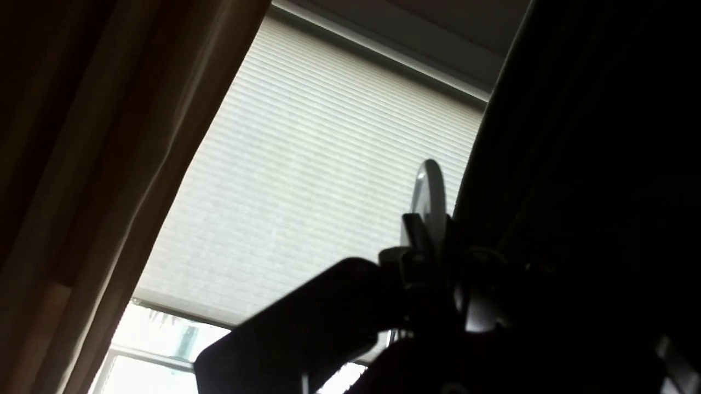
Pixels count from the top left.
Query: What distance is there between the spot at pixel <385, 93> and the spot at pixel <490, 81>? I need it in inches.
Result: roughly 15.3 inches
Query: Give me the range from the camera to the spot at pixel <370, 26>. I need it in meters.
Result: Maybe 1.283 meters.
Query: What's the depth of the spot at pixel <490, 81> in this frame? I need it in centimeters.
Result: Maybe 138.8 centimeters.
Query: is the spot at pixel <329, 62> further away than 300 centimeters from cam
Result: No
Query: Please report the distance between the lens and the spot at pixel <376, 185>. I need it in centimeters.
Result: Estimated at 126.2 centimeters.
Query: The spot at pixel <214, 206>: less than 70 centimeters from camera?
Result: No
